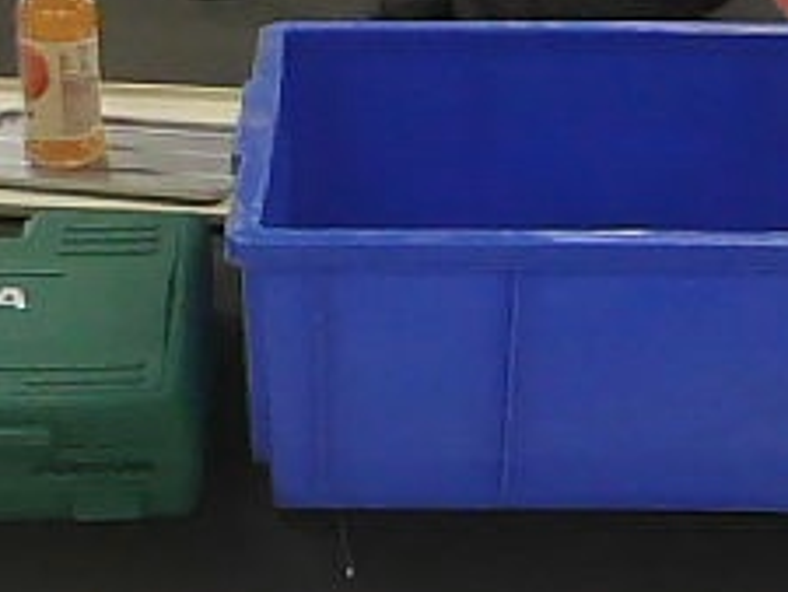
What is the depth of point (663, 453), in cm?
91.7
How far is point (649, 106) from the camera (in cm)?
117.6
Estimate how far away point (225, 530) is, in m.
0.948
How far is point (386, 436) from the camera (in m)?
0.925
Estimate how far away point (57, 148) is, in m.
1.356
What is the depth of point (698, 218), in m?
1.196
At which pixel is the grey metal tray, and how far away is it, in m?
(190, 162), 1.384 m
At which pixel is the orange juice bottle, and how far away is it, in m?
(57, 43), 1.322 m
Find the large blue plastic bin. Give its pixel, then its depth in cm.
(530, 271), 86.4 cm
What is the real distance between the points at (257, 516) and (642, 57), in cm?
42.6
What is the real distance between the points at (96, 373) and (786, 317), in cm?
36.8
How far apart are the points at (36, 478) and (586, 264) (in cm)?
31.2
